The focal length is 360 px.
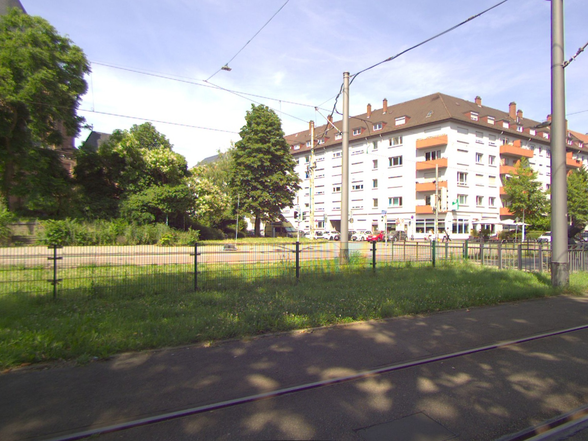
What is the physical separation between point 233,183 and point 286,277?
40.5 meters

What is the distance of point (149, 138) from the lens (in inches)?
2610

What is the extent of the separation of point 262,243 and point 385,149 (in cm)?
3032

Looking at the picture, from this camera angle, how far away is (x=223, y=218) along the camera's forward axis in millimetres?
44444

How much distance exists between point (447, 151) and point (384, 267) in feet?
135

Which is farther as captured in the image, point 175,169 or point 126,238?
point 175,169

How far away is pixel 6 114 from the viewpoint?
27.4 metres

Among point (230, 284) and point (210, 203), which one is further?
point (210, 203)

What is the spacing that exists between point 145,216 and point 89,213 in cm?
491

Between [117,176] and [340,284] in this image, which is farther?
[117,176]

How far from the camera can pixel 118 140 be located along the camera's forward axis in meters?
31.4

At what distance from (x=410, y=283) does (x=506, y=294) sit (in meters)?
2.00

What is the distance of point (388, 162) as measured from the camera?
54.5 metres

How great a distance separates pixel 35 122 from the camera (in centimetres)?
2738

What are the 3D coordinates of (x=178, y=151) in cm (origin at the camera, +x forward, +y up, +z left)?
(3505, 633, 1113)

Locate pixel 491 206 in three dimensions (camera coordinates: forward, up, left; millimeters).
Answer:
(51808, 1953, -28484)

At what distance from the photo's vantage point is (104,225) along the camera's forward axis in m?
28.8

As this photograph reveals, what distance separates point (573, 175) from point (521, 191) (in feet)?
44.4

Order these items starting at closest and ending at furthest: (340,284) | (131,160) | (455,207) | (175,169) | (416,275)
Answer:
1. (340,284)
2. (416,275)
3. (175,169)
4. (131,160)
5. (455,207)

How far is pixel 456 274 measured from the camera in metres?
9.97

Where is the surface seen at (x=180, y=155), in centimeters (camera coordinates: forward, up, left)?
(3460, 591, 1078)

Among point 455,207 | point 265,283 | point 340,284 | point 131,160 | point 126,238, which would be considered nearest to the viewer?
point 265,283

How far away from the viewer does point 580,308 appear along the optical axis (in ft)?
21.9
